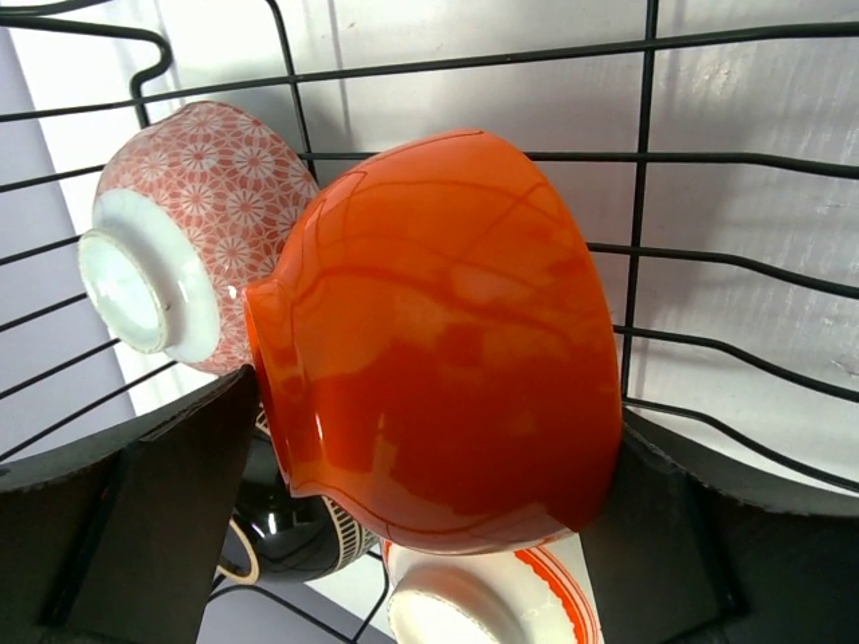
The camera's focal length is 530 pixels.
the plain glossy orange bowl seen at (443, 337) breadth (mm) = 71
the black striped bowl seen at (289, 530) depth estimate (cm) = 22.3
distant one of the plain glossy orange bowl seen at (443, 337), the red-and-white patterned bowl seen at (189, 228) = red-and-white patterned bowl
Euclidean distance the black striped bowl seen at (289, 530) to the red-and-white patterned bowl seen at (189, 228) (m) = 0.131
